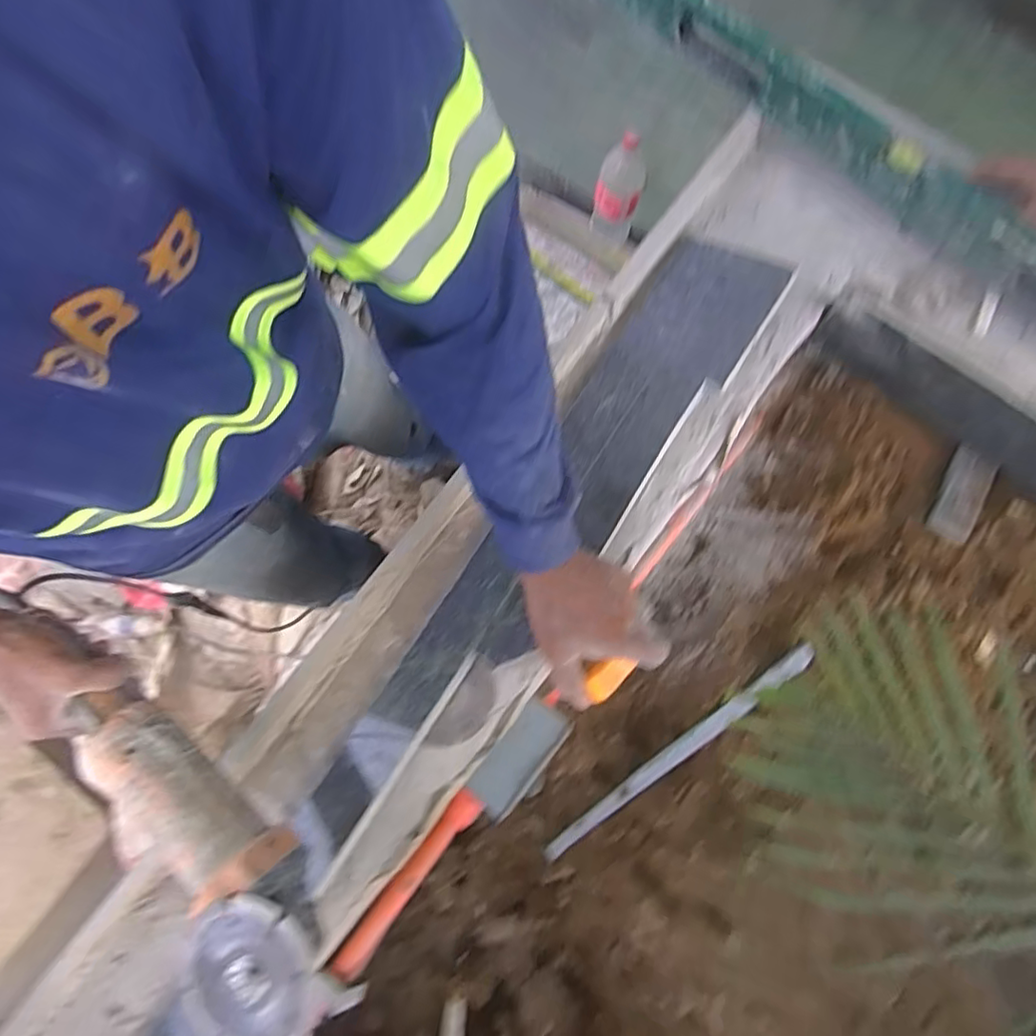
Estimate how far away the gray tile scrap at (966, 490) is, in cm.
69.5
